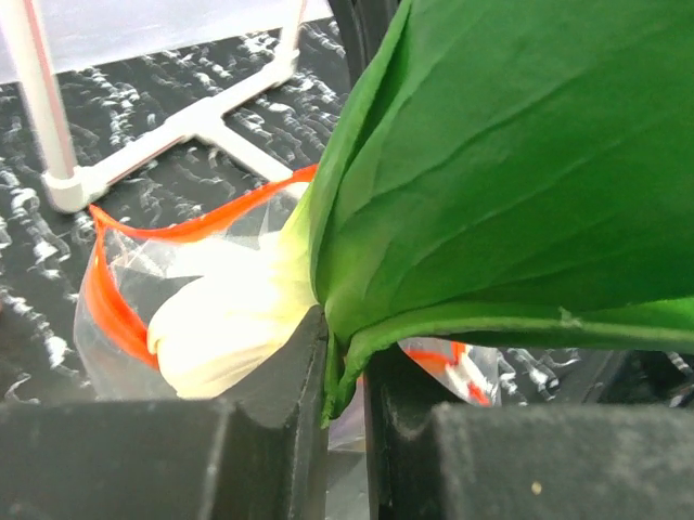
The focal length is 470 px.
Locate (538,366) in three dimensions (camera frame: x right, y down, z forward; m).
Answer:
(0.221, 0.123, 0.534)

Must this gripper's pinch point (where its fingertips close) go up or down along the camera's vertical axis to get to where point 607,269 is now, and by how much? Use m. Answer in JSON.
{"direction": "up", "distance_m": 0.018}

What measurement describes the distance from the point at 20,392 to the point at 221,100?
412 mm

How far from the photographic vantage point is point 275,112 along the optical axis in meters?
0.678

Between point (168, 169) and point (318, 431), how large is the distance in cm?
52.8

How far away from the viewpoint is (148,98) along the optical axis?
625mm

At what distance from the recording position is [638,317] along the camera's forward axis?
6.8 centimetres

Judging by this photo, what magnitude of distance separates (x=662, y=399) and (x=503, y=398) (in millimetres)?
210

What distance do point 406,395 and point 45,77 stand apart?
1.379ft

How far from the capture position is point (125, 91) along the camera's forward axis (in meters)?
0.620

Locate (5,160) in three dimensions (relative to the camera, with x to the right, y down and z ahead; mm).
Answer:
(-368, -107, 506)

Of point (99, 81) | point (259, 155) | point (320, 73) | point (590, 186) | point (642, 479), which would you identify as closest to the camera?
point (642, 479)

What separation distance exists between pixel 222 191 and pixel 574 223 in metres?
0.536

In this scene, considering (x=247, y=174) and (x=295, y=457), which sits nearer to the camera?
(x=295, y=457)

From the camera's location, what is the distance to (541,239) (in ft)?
0.219

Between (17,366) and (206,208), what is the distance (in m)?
0.240

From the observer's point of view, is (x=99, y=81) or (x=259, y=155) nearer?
(x=259, y=155)

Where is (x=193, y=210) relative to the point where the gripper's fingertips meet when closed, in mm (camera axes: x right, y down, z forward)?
(-173, -75, 384)

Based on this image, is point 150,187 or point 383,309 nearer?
point 383,309

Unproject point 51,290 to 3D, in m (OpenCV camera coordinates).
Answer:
(-0.275, 0.029, 0.435)

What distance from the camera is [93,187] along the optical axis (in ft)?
1.622

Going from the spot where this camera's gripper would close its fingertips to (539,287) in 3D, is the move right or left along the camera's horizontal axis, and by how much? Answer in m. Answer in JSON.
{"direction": "right", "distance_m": 0.030}

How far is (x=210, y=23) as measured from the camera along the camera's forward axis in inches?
28.75

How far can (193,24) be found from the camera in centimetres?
71.0

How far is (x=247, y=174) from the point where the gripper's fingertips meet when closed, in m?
0.474

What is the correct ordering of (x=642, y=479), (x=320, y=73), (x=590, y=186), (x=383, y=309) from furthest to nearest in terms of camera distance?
(x=320, y=73) > (x=383, y=309) > (x=590, y=186) > (x=642, y=479)

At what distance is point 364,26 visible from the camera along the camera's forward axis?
175mm
